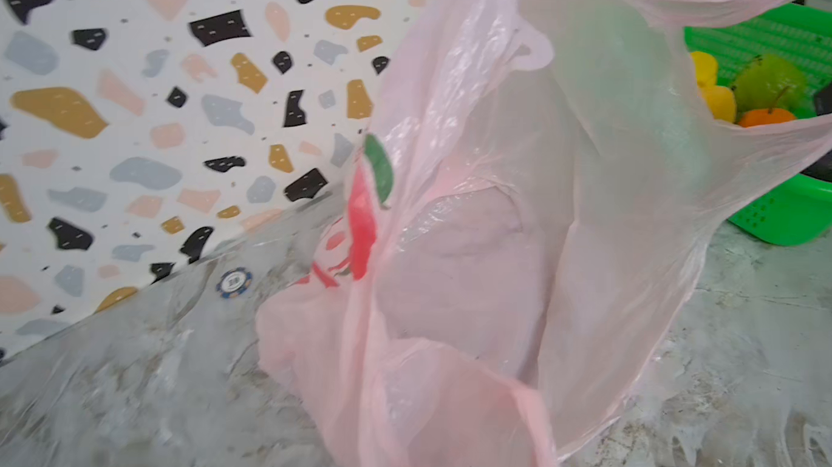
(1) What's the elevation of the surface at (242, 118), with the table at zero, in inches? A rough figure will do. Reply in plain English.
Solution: It's 4 in up.
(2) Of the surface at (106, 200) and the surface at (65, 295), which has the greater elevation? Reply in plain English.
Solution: It's the surface at (106, 200).
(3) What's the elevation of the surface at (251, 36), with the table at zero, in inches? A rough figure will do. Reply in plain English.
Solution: It's 7 in up.
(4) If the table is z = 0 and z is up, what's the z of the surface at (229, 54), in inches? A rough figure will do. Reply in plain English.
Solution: It's 7 in up.
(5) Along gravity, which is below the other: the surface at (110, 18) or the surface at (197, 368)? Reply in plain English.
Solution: It's the surface at (197, 368).
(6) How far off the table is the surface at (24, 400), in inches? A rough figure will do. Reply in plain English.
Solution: It's 0 in up.
